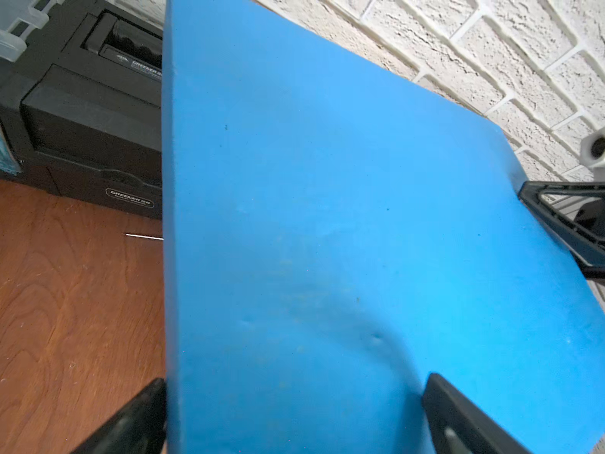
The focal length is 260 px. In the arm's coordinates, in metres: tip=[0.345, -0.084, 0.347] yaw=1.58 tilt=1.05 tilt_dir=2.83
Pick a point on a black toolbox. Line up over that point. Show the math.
Black toolbox: at (74, 101)
Where the gripper would land: (299, 382)
Offset right in the picture ≈ -0.173 m
Offset up in the picture ≈ 0.241 m
Picture right, in the arm's axes = (cos(yaw), sin(yaw)) = (cos(1.58), sin(1.58)) = (-0.009, 1.000)
Picture up, in the arm's axes = (-sin(yaw), cos(yaw)) = (-1.000, -0.009)
Move = offset right * picture right + offset up * picture up = -0.173 * (-0.009, 1.000) + 0.241 * (-1.000, -0.009) = (-0.239, -0.175) m
Goal = tip + move = (0.345, -0.084) + (-0.239, -0.175) = (0.106, -0.259) m
Distance to move = sqrt((-0.239)^2 + (-0.175)^2) = 0.296 m
Already lined up (within 0.02 m)? 0.296 >= 0.02, so no
